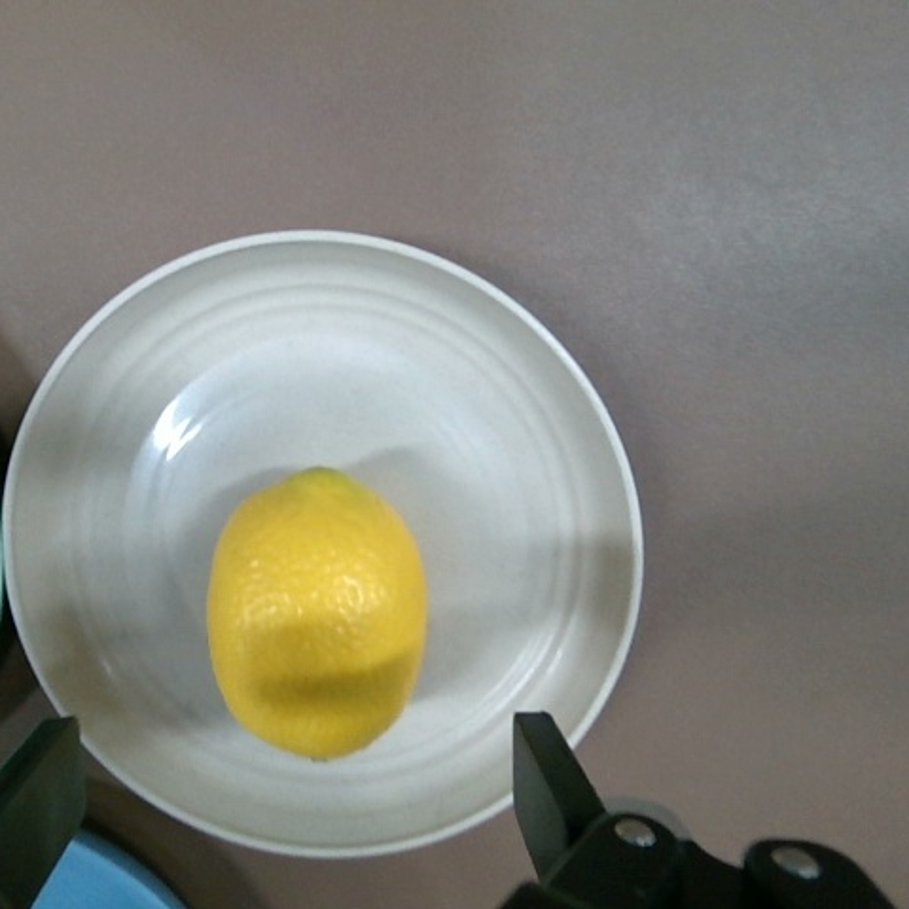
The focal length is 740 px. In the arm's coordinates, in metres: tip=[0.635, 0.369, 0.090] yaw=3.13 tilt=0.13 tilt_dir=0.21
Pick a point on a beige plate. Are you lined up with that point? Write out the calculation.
Beige plate: pixel (307, 266)
Going straight down, the gripper lands at: (315, 679)
Gap right in the picture ≈ -0.007 m
Gap up in the picture ≈ 0.108 m
Picture right, in the arm's axes = (cos(yaw), sin(yaw)) = (cos(3.13), sin(3.13)) = (-1.000, 0.012)
Picture up, in the arm's axes = (-sin(yaw), cos(yaw)) = (-0.012, -1.000)
Move = gap right · picture right + gap up · picture up = -0.007 · (-1.000, 0.012) + 0.108 · (-0.012, -1.000) = (0.006, -0.108) m
Goal = tip + move = (0.635, 0.369) + (0.006, -0.108) = (0.641, 0.261) m
Length of the move = √(0.006² + (-0.108)²) = 0.108 m
Lined up (within 0.02 m)? 0.108 ≥ 0.02, so no
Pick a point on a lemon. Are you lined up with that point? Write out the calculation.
Lemon: pixel (319, 610)
Going straight down, the gripper lands at: (315, 679)
Gap right in the picture ≈ 0.001 m
Gap up in the picture ≈ 0.018 m
Picture right, in the arm's axes = (cos(yaw), sin(yaw)) = (cos(3.13), sin(3.13)) = (-1.000, 0.012)
Picture up, in the arm's axes = (-sin(yaw), cos(yaw)) = (-0.012, -1.000)
Move = gap right · picture right + gap up · picture up = 0.001 · (-1.000, 0.012) + 0.018 · (-0.012, -1.000) = (-0.001, -0.018) m
Goal = tip + move = (0.635, 0.369) + (-0.001, -0.018) = (0.634, 0.351) m
Length of the move = √((-0.001)² + (-0.018)²) = 0.018 m
Lined up (within 0.02 m)? 0.018 < 0.02, so yes
